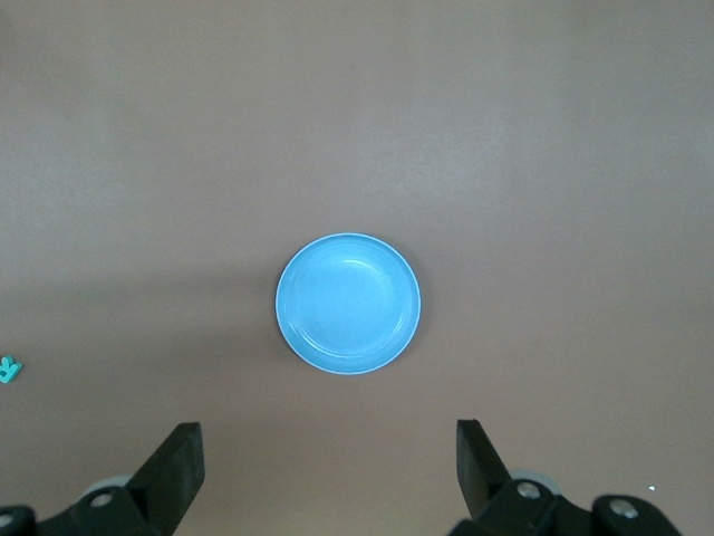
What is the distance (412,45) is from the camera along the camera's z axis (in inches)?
22.34

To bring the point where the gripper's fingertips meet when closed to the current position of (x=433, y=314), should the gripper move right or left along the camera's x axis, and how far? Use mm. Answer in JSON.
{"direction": "right", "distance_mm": 116}

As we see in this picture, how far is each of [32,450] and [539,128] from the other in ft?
2.85

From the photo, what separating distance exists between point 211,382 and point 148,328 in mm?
118

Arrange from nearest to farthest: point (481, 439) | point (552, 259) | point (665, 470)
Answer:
point (481, 439), point (552, 259), point (665, 470)

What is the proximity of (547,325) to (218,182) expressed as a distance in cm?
50.5

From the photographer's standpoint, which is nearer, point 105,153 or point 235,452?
point 105,153

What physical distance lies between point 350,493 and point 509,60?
657mm

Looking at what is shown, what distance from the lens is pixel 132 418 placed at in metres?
0.63

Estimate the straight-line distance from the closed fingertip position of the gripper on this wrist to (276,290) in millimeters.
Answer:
460

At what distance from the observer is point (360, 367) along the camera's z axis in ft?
1.98

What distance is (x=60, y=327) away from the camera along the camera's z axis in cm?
61.6

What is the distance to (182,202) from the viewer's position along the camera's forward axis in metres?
0.59

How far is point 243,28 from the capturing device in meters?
0.56

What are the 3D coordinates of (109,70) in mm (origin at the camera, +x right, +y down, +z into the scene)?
(-333, -265, 571)

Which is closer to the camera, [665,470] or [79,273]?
[79,273]

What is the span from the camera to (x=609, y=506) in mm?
96

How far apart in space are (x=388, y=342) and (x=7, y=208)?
56.2cm

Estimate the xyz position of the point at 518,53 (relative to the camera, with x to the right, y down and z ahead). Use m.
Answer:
(0.211, -0.288, 0.569)

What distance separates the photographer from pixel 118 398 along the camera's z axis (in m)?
0.63

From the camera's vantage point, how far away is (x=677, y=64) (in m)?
0.57

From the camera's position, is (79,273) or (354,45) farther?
(79,273)

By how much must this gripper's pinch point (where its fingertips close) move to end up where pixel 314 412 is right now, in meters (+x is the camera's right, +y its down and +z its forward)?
(-0.056, 0.150, 0.470)

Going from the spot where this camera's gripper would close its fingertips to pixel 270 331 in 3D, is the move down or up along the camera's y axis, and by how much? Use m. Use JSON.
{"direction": "down", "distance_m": 0.028}

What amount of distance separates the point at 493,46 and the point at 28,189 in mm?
662

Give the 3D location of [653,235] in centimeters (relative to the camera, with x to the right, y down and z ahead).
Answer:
(41.2, -4.9, 60.0)

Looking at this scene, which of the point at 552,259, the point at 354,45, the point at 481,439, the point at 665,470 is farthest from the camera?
the point at 665,470
